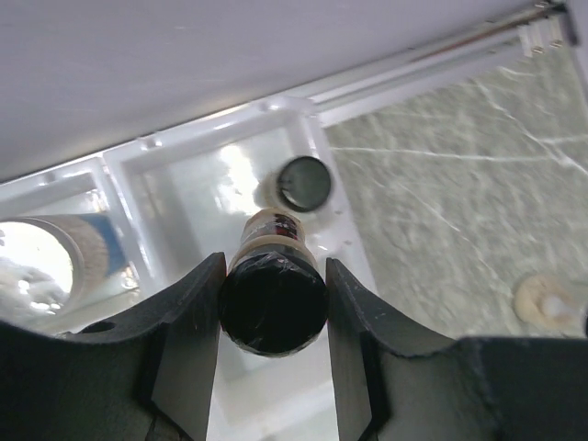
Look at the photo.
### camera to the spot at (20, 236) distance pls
Roughly 181 millimeters.

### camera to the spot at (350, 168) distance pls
Roughly 376 millimeters.

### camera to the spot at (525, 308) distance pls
Roughly 416 millimeters.

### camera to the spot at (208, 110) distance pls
Roughly 357 millimeters.

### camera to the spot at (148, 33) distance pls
Roughly 175 millimeters.

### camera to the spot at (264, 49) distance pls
Roughly 249 millimeters.

